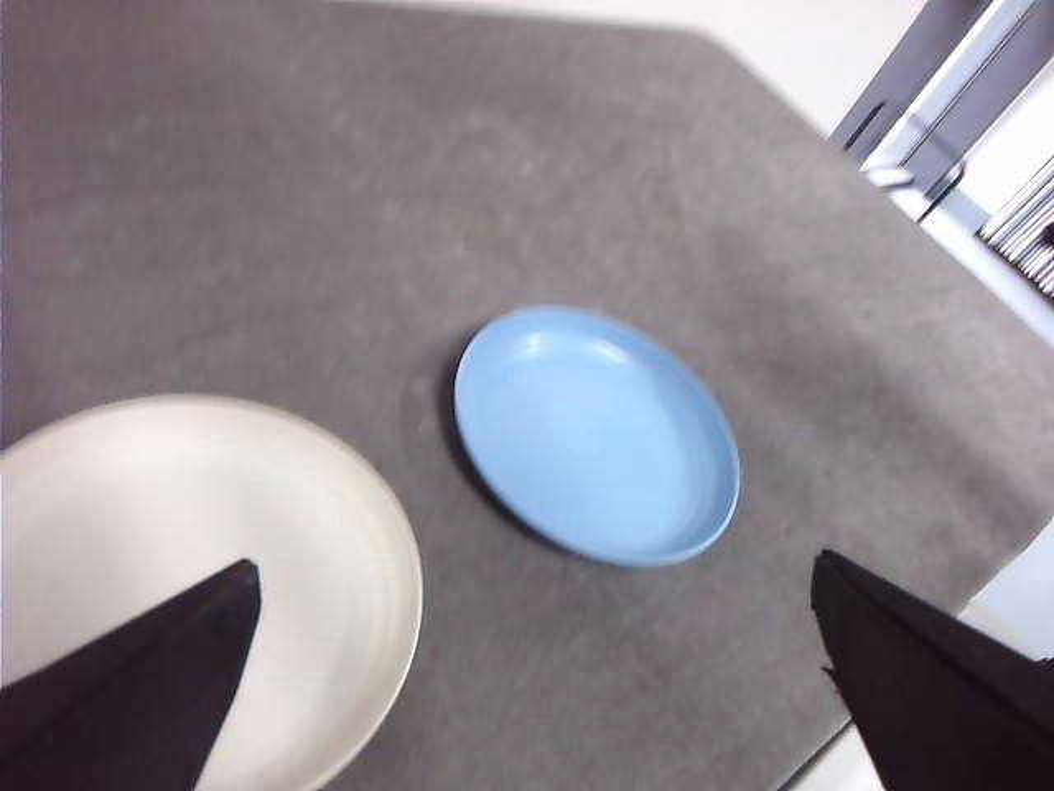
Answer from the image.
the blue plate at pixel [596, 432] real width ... 200mm
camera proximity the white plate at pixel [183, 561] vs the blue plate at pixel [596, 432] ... the white plate
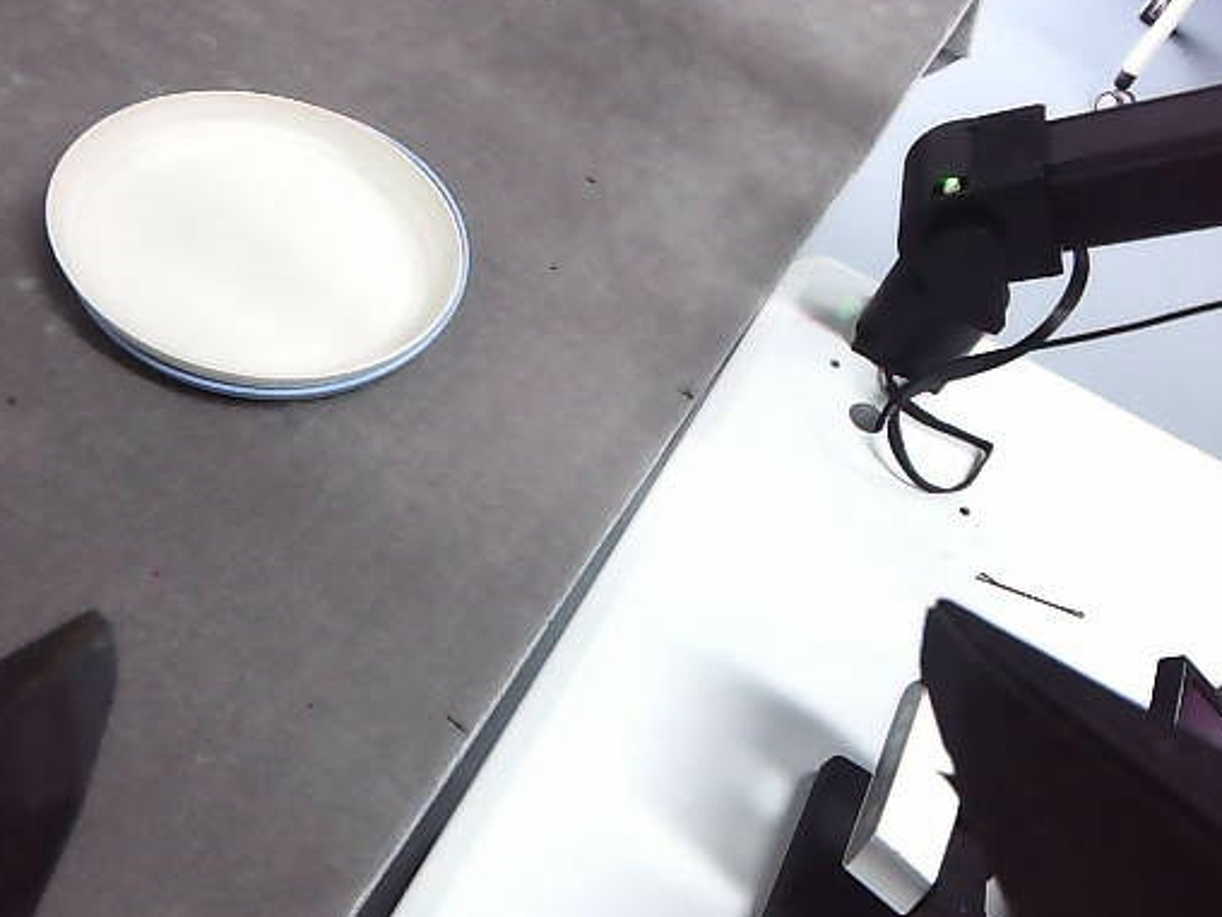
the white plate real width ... 205mm
